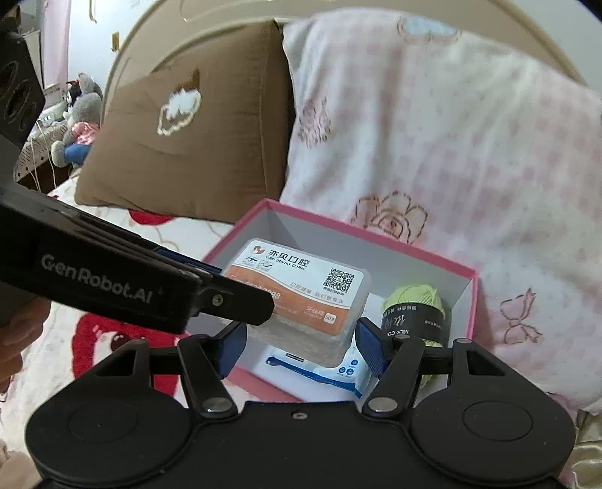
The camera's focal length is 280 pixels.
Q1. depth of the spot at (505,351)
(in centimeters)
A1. Estimated at 26.9 centimeters.

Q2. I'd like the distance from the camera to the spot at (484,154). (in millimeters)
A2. Estimated at 240 millimeters.

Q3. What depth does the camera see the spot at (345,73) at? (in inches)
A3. I'd estimate 11.2 inches.

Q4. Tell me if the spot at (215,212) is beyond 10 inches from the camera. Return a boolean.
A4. true

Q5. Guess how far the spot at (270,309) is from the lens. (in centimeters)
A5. Its depth is about 12.6 centimeters.

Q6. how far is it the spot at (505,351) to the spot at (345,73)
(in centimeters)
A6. I get 39.9 centimeters.

